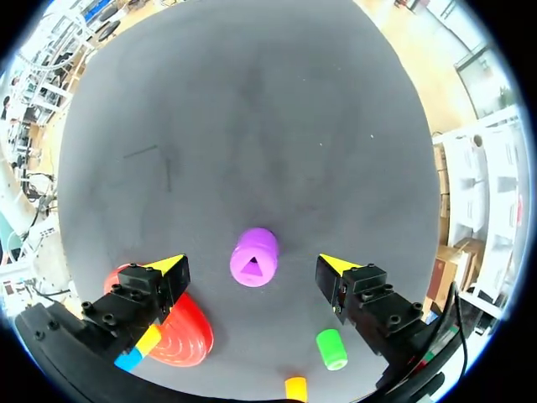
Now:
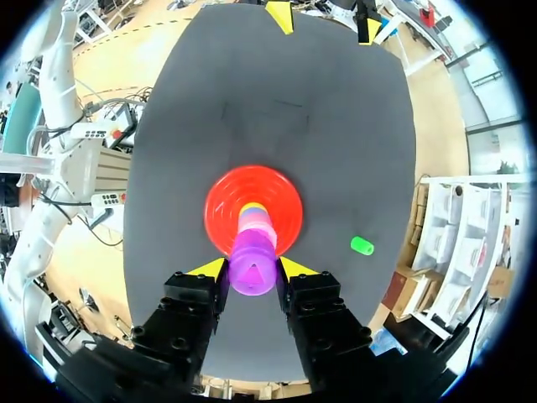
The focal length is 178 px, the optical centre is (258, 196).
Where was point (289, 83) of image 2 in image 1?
[134, 121]
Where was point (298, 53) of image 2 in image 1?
[150, 63]
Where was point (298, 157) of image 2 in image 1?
[164, 244]
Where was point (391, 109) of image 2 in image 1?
[344, 61]
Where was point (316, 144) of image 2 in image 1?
[184, 212]
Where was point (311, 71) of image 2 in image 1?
[164, 78]
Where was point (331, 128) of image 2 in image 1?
[204, 165]
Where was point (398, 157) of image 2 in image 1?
[389, 155]
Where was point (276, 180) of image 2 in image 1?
hidden
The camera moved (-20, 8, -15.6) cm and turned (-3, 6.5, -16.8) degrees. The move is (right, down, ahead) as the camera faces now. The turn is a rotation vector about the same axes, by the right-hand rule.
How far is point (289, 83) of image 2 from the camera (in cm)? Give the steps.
Match in image 1: (134, 121)
Lens distortion: too large to triangulate
Depth ~ 30.2 cm
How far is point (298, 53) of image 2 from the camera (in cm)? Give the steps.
Match in image 1: (150, 63)
Lens distortion: too large to triangulate
Depth ~ 29.6 cm
